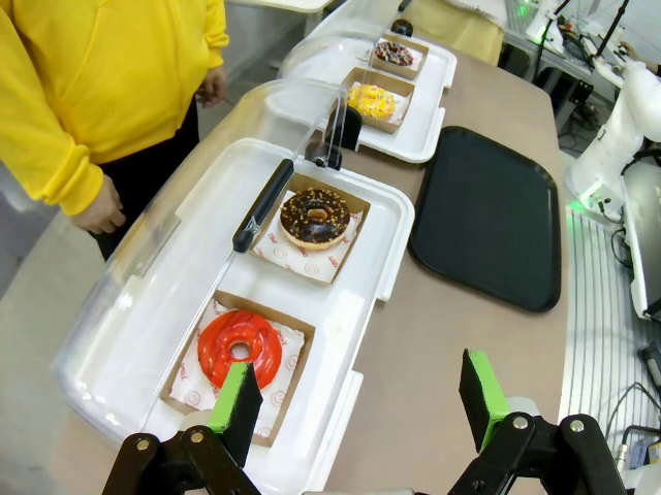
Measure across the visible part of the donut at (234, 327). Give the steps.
True size: about 9.1 cm
Edge pixels: (197, 348), (281, 350)
Size in the image = sqrt((281 - 197)^2 + (350 - 348)^2) = 84 px
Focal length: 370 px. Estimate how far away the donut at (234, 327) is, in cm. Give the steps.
Distance = focal length * true size / size in the image = 370 * 9.1 / 84 = 40.1 cm
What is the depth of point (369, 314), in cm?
45.0
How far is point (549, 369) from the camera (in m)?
0.458
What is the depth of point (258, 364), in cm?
37.6
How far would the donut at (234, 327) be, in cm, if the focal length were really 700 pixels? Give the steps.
Distance = focal length * true size / size in the image = 700 * 9.1 / 84 = 75.8 cm
